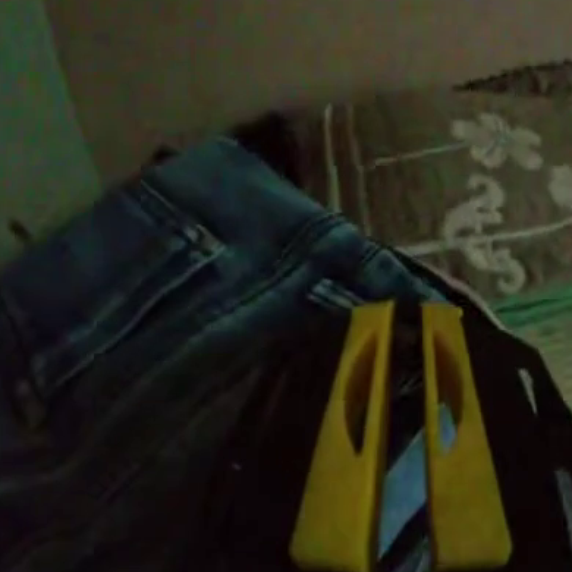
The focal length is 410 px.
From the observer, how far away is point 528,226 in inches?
16.24

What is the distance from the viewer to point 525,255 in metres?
0.399

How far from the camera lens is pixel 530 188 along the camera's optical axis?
0.438 m

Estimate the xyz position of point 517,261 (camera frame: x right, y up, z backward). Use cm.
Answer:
(24.6, 3.0, -39.7)

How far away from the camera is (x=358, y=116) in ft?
1.818

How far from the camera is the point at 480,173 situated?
46.2cm

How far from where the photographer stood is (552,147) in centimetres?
46.8

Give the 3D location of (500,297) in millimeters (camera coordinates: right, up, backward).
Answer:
(219, -9, -384)

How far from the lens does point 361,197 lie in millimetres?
480

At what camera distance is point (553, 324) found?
1.283 feet

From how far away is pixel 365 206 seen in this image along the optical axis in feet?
1.547

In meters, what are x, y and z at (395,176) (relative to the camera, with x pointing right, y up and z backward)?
(0.128, 0.136, -0.486)
